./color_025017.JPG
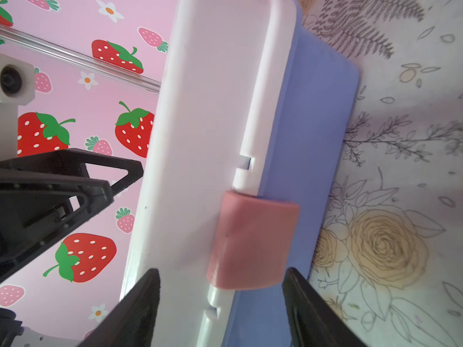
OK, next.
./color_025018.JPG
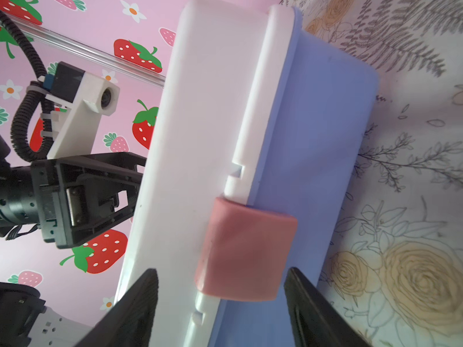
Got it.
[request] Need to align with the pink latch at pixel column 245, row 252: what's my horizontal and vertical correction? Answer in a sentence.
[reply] Getting the TCP in line with the pink latch at pixel column 245, row 252 takes 1.3 cm right and 0.9 cm up.
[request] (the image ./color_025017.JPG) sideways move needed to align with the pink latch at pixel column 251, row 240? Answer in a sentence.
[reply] For the fingers to line up with the pink latch at pixel column 251, row 240, the hand should shift 1.6 cm right.
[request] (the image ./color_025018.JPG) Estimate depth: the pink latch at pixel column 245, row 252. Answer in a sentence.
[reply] The scene depth at the pink latch at pixel column 245, row 252 is 9.8 cm.
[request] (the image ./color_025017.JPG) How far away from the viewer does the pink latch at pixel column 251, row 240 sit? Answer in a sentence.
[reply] From the lens, the pink latch at pixel column 251, row 240 is about 10.3 cm away.
